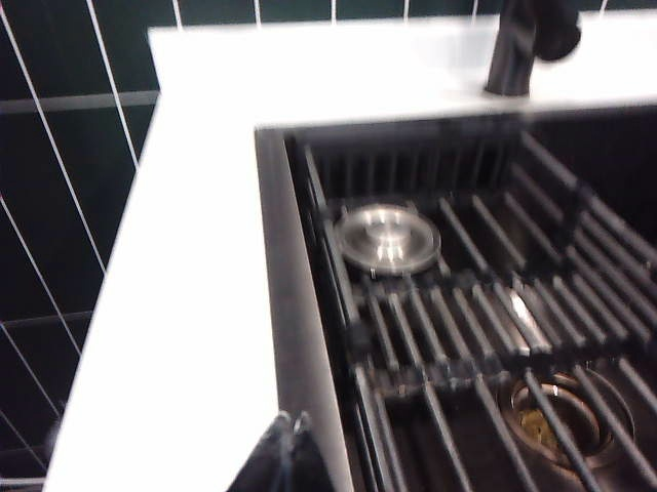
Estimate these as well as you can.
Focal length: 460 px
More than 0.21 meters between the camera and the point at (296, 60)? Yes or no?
Yes.
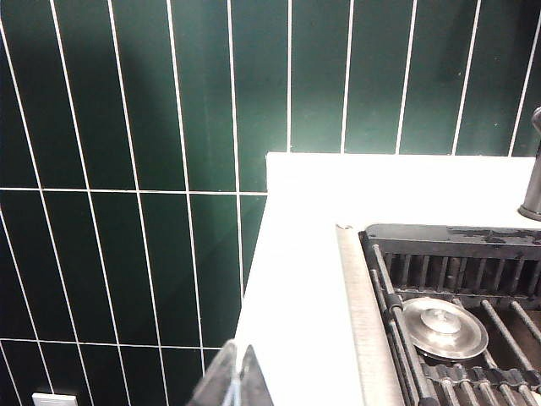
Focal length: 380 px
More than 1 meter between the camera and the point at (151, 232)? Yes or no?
No.
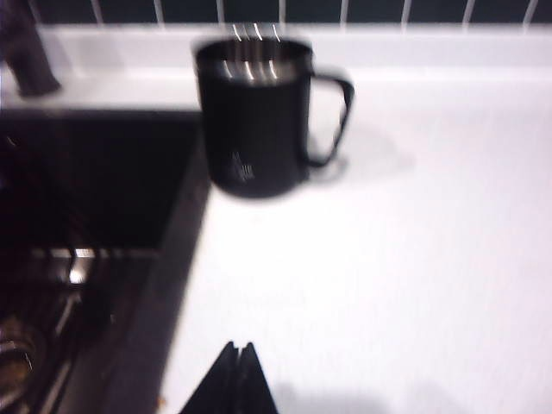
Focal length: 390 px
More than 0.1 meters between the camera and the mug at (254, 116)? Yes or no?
Yes.
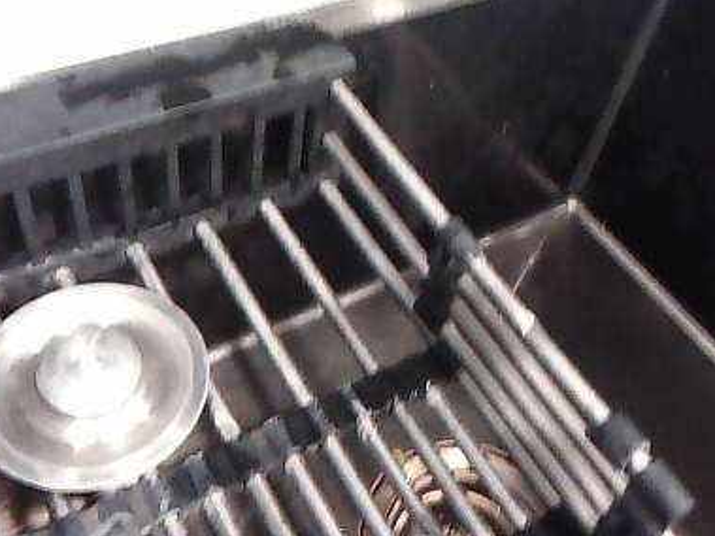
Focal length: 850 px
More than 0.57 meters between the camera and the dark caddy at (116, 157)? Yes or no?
No.
